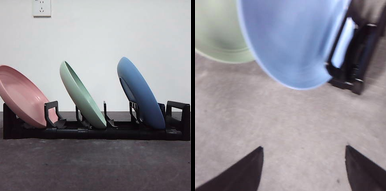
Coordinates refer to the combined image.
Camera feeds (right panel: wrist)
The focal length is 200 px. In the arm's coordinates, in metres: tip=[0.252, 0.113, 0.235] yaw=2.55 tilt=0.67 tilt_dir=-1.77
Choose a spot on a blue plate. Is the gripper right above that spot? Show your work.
Blue plate: pixel (291, 40)
Going straight down, the gripper lands at: (340, 153)
Offset right in the picture ≈ -0.053 m
Offset up in the picture ≈ 0.155 m
Picture right, in the arm's axes = (cos(yaw), sin(yaw)) = (cos(2.55), sin(2.55)) = (-0.830, 0.558)
Picture up, in the arm's axes = (-sin(yaw), cos(yaw)) = (-0.558, -0.830)
Move = offset right × picture right + offset up × picture up = -0.053 × (-0.830, 0.558) + 0.155 × (-0.558, -0.830) = (-0.043, -0.158) m
Target = tip + move = (0.252, 0.113) + (-0.043, -0.158) = (0.209, -0.045) m
Length of the move = √((-0.043)² + (-0.158)²) = 0.164 m
Lined up (within 0.02 m)? 0.164 ≥ 0.02, so no
